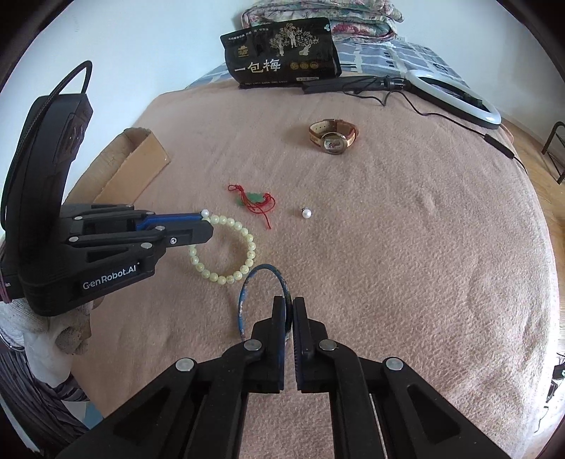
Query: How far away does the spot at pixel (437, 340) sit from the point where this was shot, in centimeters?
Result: Approx. 13.2 cm
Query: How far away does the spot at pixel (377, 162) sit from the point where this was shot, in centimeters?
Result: Approx. 22.4 cm
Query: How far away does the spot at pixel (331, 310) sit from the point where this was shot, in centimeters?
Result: Approx. 16.3 cm
